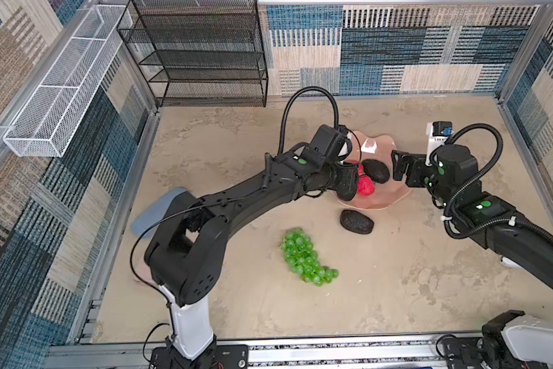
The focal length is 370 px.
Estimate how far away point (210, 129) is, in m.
1.17
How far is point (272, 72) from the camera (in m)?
1.18
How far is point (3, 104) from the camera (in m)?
0.68
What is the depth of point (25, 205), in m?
0.72
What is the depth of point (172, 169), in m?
1.06
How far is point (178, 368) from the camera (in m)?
0.69
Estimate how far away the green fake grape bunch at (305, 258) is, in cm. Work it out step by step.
Edge pixels: (285, 234), (325, 283)
True span ≈ 14.3 cm
Apparent span = √((325 − 285)² + (283 − 234)²) = 63 px
Depth = focal length × true span / apparent span = 370 × 14.3 / 63 = 84.0 cm
